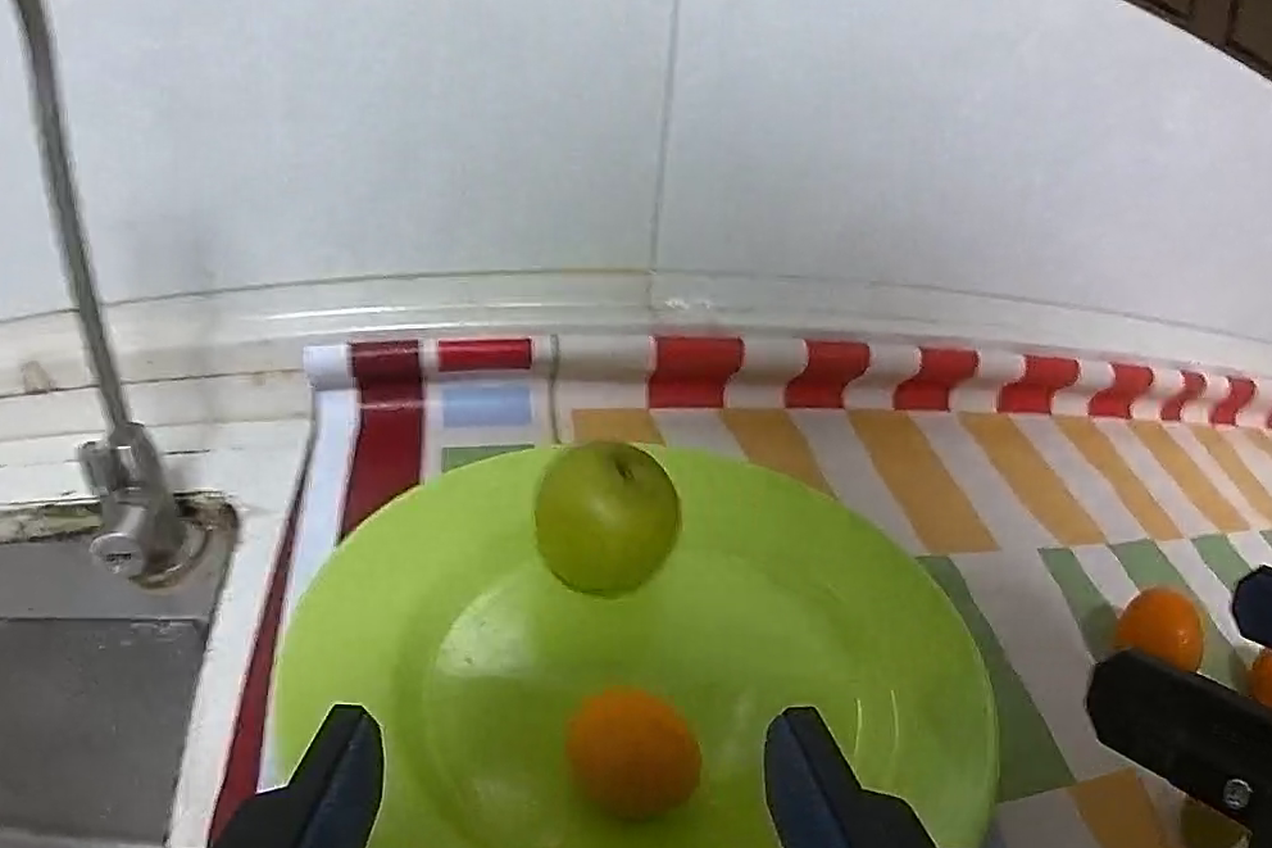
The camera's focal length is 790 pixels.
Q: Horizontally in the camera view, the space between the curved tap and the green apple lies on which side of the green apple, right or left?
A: left
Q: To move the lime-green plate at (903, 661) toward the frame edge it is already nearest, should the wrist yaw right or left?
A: left
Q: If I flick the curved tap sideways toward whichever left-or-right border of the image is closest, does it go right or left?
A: left
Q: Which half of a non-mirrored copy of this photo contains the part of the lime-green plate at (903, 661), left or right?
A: right
